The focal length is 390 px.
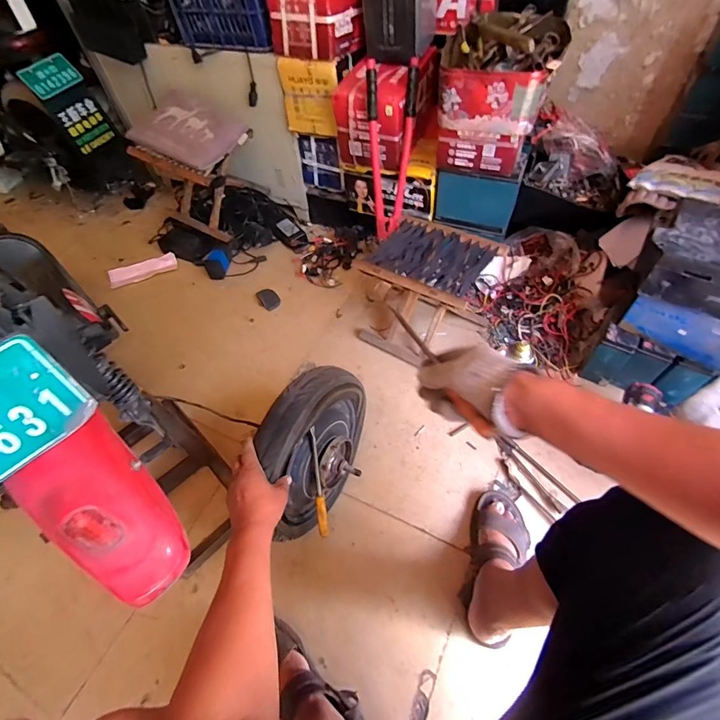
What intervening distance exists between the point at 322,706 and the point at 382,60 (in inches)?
58.64

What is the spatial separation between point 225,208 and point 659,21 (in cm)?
145.2

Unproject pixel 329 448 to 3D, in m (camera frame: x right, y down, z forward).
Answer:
(-0.060, 0.172, 0.751)

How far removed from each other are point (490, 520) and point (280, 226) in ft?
3.919

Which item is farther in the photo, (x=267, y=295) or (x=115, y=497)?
(x=267, y=295)

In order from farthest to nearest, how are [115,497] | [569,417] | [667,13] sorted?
[667,13], [115,497], [569,417]

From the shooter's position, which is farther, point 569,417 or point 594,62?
point 594,62

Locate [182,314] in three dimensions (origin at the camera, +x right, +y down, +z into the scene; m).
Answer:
(-0.595, -0.153, 1.304)

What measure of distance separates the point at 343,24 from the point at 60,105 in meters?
1.130

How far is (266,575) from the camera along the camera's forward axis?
470mm

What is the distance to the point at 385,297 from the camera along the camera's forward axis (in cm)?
131.1

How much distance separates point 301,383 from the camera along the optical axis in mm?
704

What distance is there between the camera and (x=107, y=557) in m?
0.416

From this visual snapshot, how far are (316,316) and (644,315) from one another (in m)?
0.881

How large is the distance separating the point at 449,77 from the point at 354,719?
4.270ft

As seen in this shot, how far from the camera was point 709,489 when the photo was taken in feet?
0.956

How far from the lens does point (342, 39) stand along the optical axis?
1.088 metres

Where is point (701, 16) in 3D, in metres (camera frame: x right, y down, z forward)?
(0.943, -0.946, 1.073)

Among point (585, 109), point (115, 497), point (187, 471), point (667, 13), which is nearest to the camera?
point (115, 497)

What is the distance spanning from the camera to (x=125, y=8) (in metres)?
1.231

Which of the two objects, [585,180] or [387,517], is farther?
[585,180]

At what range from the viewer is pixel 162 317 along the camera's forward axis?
1.287 metres

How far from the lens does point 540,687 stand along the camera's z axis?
40.9cm
